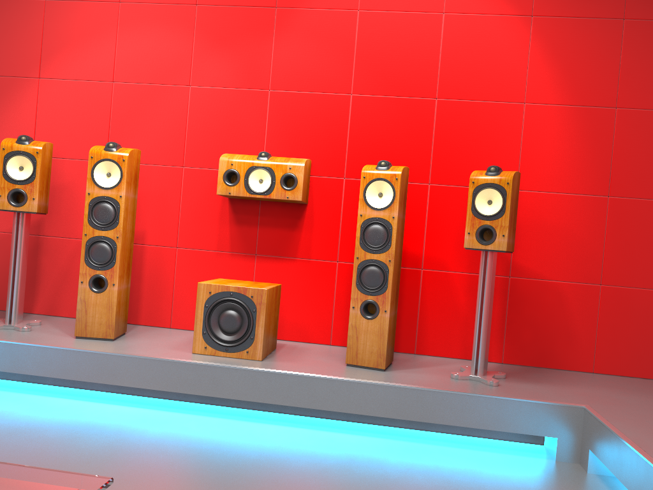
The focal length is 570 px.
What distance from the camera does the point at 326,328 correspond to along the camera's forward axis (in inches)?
133

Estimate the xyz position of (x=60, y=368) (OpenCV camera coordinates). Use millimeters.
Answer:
(-1286, 598, 2739)

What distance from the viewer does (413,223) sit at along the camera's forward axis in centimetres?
332

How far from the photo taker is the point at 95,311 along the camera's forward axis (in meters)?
2.97

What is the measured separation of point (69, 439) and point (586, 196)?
2.87 m

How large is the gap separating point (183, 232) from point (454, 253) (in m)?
1.64

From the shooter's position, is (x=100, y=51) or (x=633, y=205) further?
(x=100, y=51)

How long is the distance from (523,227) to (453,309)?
0.62 m

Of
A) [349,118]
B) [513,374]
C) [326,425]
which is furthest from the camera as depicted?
[349,118]

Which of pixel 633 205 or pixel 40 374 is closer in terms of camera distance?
pixel 40 374

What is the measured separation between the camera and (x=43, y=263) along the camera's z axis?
360cm

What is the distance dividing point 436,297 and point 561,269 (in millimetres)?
719

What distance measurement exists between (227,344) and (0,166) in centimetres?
155

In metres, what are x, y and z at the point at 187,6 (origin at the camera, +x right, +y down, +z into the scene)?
(-0.85, -1.47, 3.49)

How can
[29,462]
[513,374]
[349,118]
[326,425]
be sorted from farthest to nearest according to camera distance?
[349,118], [513,374], [326,425], [29,462]

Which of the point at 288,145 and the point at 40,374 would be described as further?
the point at 288,145

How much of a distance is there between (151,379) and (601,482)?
200 centimetres

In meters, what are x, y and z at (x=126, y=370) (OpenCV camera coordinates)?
(-0.95, 0.60, 2.70)

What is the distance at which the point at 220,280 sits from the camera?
3.06 m

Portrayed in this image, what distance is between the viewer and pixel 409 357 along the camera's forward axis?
3207 mm

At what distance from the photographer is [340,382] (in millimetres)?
2572

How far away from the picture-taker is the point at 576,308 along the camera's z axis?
126 inches

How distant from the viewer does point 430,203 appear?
3.30 metres
